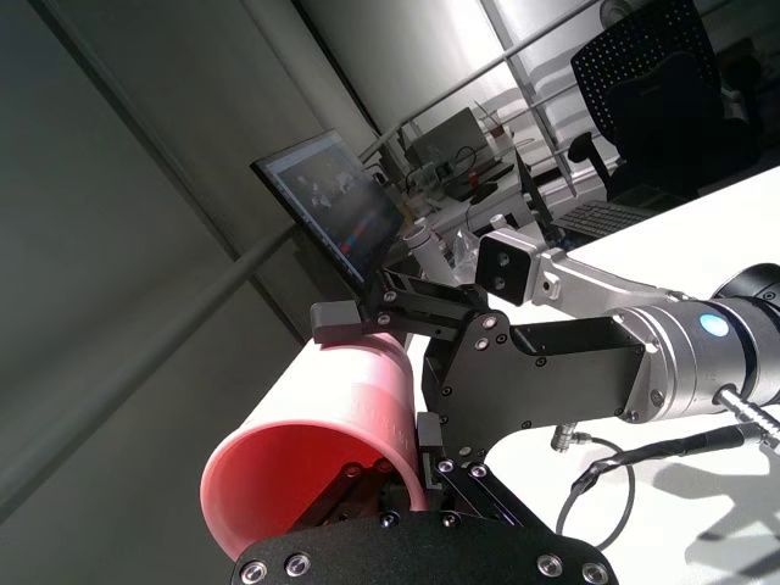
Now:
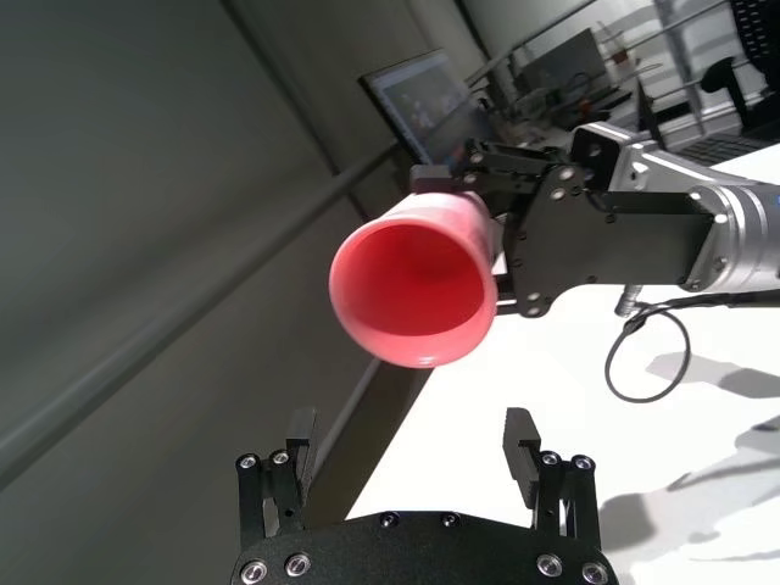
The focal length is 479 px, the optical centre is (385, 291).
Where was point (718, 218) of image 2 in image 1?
[648, 348]
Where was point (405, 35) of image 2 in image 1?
[297, 115]
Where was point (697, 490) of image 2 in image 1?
out of view
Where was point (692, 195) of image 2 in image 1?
[615, 318]
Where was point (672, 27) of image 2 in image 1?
[536, 105]
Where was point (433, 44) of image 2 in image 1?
[325, 122]
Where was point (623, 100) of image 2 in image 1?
[506, 172]
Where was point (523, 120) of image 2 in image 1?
[418, 191]
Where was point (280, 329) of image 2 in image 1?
[181, 437]
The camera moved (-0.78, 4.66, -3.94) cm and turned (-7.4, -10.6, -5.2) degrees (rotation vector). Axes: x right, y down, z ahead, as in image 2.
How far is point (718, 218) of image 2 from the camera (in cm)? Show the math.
Same point in image 1: (648, 348)
Lens distortion: small
Corrected for the turn = (648, 348) rotated by (7.4, 10.6, 5.2) degrees = (769, 320)
Disparity in y = 320 - 218 = 102 px
Pixels from centre = 320 - 291 = 29 px
Depth = (focal length * move down - pixels from centre * move ahead) / disparity = (479 * 4.66 - 29 * (-3.94)) / 102 = (2232.14 - (-114.26)) / 102 = 2346.4 / 102 = 23.0 cm
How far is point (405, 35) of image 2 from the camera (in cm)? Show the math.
Same point in image 1: (297, 115)
Lens distortion: small
Corrected for the turn = (297, 115) rotated by (7.4, 10.6, 5.2) degrees = (404, 40)
Disparity in y = 40 - 35 = 5 px, too small to triangulate
Estimated depth: about 218.0 cm
